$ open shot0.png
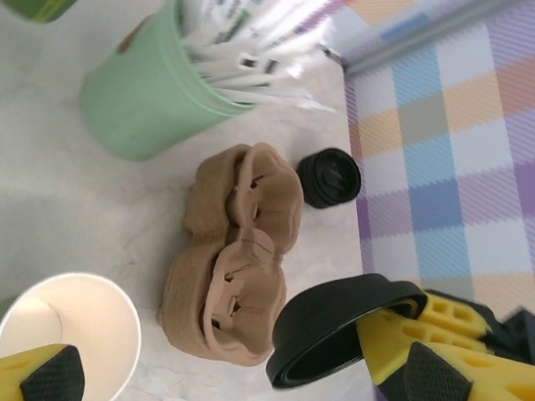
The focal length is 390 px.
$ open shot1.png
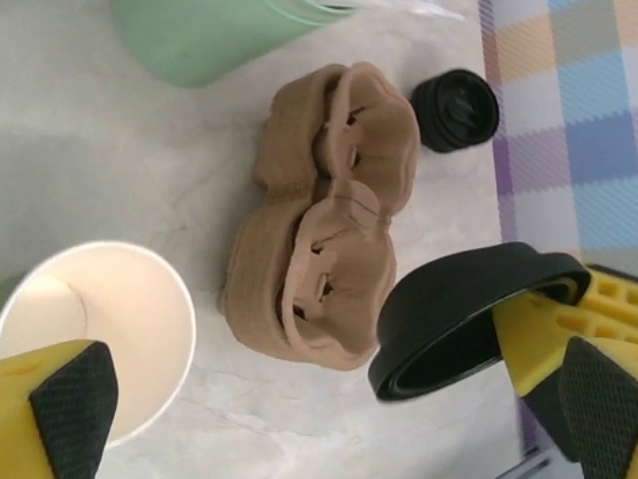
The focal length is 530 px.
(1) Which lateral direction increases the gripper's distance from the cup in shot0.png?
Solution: right
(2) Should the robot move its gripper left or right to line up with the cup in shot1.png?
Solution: left
